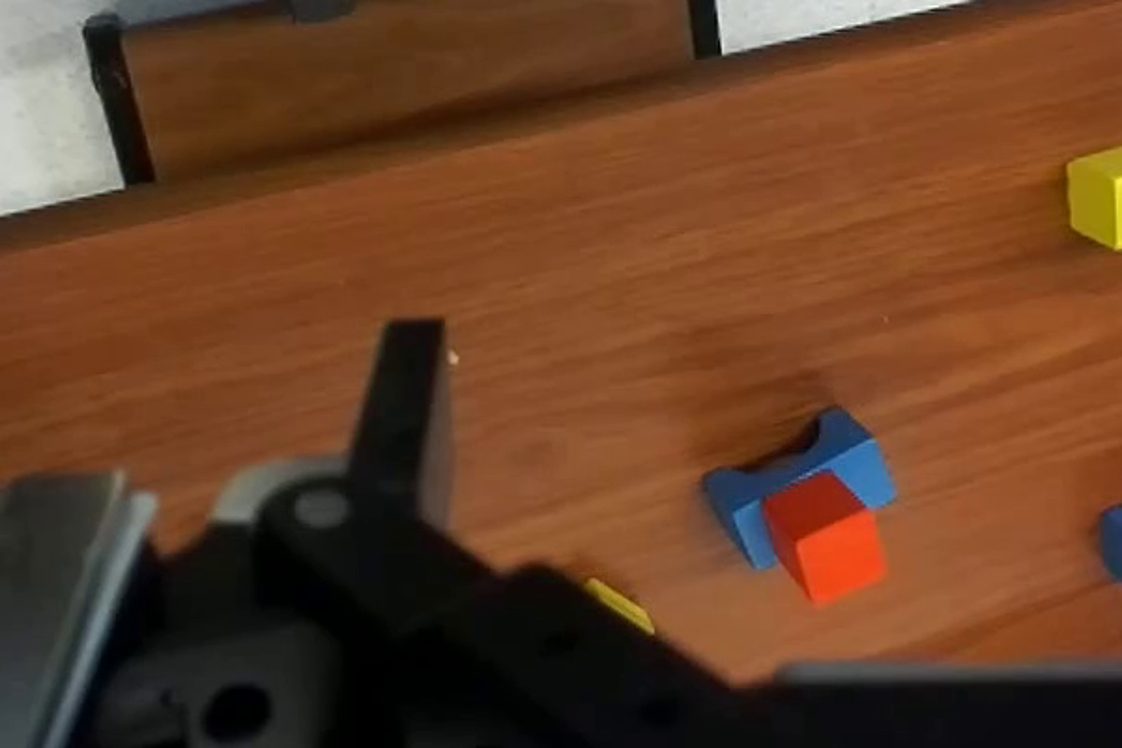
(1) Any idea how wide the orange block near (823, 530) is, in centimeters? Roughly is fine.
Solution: 3
